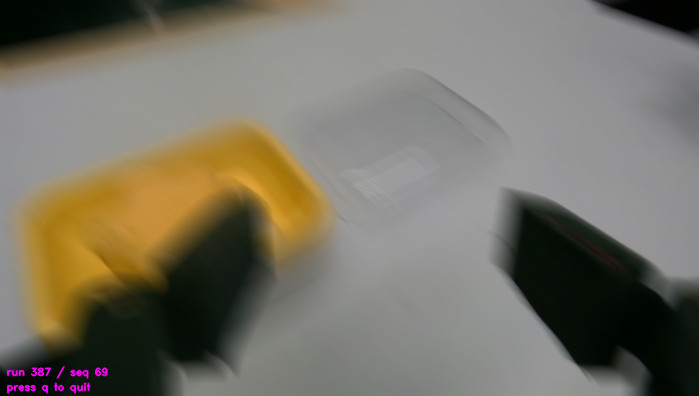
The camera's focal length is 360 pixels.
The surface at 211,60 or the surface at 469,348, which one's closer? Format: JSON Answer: {"value": "surface at 469,348"}
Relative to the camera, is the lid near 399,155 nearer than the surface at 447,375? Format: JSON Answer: {"value": false}
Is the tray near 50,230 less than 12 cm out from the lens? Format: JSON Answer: {"value": false}
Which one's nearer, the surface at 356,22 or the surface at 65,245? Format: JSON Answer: {"value": "surface at 65,245"}
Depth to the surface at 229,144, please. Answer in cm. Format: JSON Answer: {"value_cm": 21.3}
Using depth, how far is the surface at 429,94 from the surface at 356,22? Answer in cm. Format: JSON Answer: {"value_cm": 14.8}
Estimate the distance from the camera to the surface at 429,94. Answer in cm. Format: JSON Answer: {"value_cm": 30.6}
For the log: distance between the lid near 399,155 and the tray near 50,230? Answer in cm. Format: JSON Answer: {"value_cm": 20.3}
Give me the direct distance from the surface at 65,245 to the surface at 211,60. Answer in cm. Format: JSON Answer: {"value_cm": 21.5}
